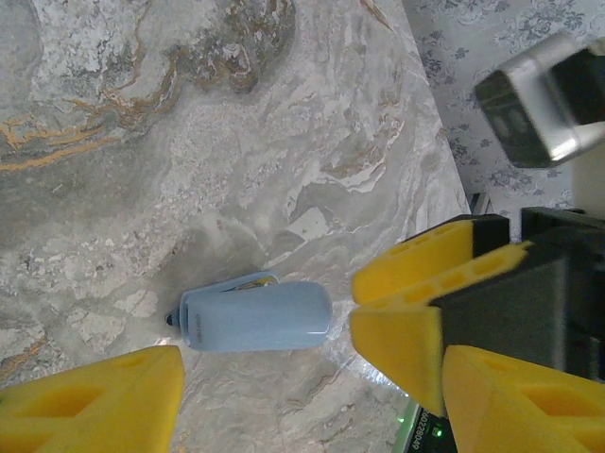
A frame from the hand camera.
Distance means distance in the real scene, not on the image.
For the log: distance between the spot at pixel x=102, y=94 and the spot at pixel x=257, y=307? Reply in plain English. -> The distance separating the spot at pixel x=102, y=94 and the spot at pixel x=257, y=307 is roughly 10.2 centimeters.
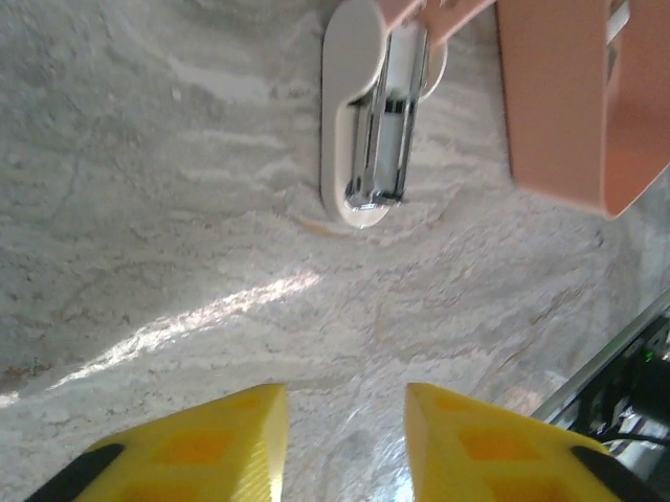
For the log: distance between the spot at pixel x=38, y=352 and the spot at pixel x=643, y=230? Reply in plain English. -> The distance separating the spot at pixel x=38, y=352 and the spot at pixel x=643, y=230 is roughly 42.1 centimeters.
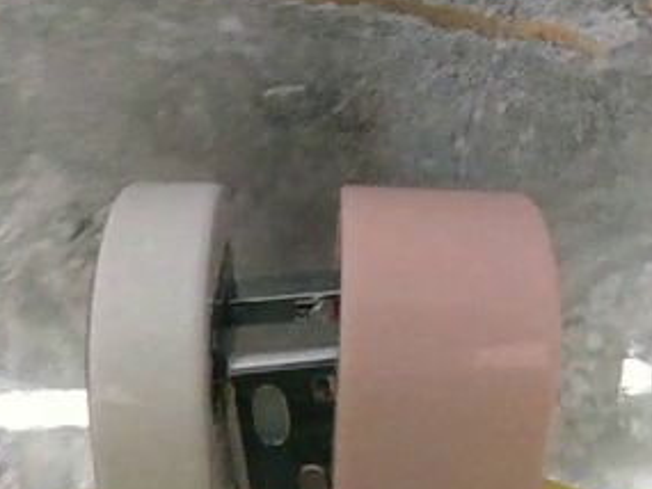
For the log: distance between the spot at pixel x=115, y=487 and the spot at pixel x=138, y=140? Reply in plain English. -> The distance separating the spot at pixel x=115, y=487 and the spot at pixel x=138, y=140 is roughly 3.8 centimeters.
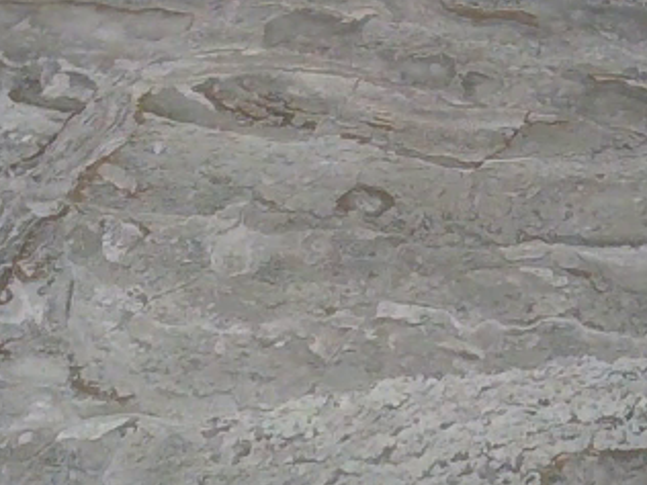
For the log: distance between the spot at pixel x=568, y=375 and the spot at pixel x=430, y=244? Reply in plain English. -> The distance separating the spot at pixel x=568, y=375 and the spot at pixel x=430, y=244 is roughly 4.8 centimeters.
